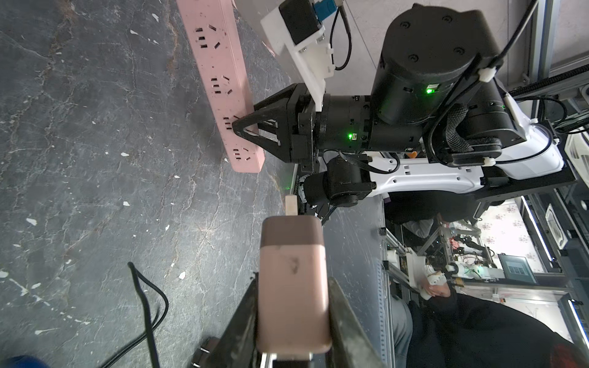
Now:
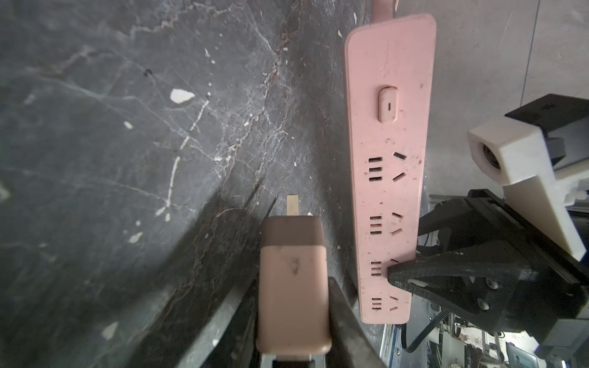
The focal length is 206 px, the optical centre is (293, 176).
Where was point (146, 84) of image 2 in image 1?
out of view
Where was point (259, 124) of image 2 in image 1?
[40, 100]
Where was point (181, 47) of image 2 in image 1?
out of view
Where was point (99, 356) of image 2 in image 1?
out of view
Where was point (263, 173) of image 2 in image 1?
[54, 129]
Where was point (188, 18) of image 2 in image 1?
out of view
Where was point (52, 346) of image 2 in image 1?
out of view
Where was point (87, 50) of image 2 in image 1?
out of view
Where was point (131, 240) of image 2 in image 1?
out of view
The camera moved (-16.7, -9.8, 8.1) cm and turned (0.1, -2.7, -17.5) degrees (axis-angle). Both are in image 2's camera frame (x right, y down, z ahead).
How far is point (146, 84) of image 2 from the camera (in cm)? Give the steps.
Match in image 1: out of view, so can't triangulate
Depth ≈ 7.0 cm
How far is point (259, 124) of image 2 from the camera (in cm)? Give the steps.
Match in image 1: (40, 100)
Lens distortion: small
Corrected for the turn = (40, 100) rotated by (-0.1, 2.7, 17.5) degrees = (95, 37)
Parallax in x = 95 − 259 = -164 px
Pixels from centre = 95 − 293 = -198 px
Depth = (focal length × move right − pixels from centre × move ahead) ÷ parallax = (206 × (-16.7) − (-198) × 8.1) ÷ (-164) = (-3440.2 − (-1603.8)) ÷ (-164) = -1836.4 ÷ (-164) = 11.2 cm
